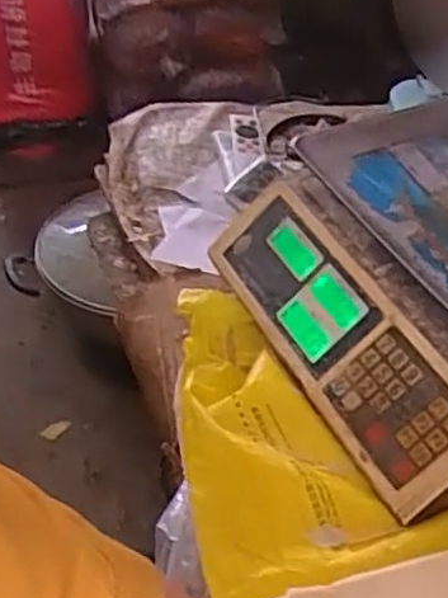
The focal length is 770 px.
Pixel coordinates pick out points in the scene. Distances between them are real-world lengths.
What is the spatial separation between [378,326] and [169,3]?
1.295 meters

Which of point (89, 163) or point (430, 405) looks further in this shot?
point (89, 163)

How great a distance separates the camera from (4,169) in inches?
76.69

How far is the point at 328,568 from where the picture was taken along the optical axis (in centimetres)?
50.4

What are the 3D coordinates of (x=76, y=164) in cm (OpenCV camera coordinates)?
(-34.2, -30.7, 186.1)

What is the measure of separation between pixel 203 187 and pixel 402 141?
0.900 ft

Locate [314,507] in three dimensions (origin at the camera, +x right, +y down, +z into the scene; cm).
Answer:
(6.5, 15.0, 53.9)

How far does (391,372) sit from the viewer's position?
0.576 meters

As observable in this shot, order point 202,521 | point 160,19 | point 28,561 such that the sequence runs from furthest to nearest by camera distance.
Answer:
point 160,19 → point 202,521 → point 28,561

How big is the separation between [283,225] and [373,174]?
0.291 feet

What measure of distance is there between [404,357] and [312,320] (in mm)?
98

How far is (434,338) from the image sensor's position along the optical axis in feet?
1.878

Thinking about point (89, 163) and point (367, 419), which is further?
point (89, 163)

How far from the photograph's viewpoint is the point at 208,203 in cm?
90.0

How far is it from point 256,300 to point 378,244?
0.120 m

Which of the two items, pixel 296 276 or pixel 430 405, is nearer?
pixel 430 405

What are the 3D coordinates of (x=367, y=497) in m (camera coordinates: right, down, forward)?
(0.106, 0.146, 0.553)

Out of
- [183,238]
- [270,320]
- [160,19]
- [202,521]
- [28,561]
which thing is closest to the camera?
[28,561]

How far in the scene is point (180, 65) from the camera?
1762 mm

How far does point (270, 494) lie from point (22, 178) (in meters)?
1.535

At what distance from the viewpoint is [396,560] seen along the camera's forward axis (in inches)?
19.62

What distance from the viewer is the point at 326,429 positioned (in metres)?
0.593

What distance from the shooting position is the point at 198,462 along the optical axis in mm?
564
